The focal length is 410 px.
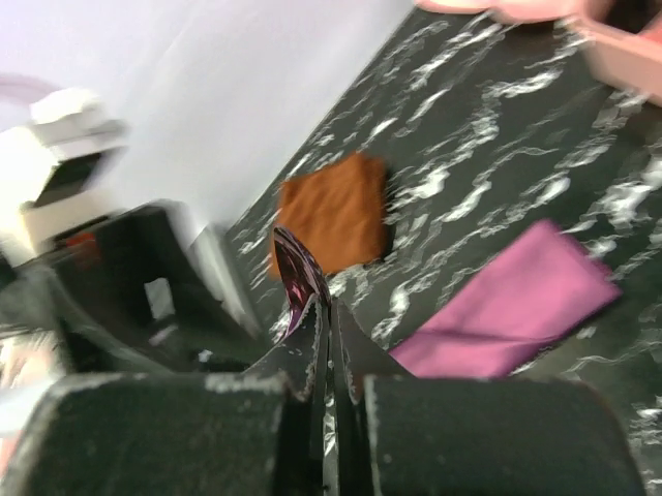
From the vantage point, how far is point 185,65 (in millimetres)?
552

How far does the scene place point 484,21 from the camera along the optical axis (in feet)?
1.582

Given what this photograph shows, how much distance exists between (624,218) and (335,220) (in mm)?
302

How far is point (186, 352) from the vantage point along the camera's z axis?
0.269 metres

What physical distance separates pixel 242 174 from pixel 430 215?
38.3cm

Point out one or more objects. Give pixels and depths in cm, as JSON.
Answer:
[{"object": "rust-brown cloth", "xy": [336, 212], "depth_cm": 51.7}]

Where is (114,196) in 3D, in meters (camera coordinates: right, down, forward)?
(-0.352, -0.089, 0.640)

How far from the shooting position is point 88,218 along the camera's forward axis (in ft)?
0.747

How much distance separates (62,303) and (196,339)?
0.091 m

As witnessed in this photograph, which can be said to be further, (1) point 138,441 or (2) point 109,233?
(2) point 109,233

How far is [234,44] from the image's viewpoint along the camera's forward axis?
55.9 centimetres

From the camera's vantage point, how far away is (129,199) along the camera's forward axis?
65.6 centimetres

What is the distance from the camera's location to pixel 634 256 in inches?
12.71

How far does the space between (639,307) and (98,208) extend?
1.277ft

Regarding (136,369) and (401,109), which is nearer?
(136,369)

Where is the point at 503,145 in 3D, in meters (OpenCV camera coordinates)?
(0.176, -0.113, 0.423)

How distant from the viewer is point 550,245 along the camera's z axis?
0.340 metres

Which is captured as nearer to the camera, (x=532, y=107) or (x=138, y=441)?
(x=138, y=441)
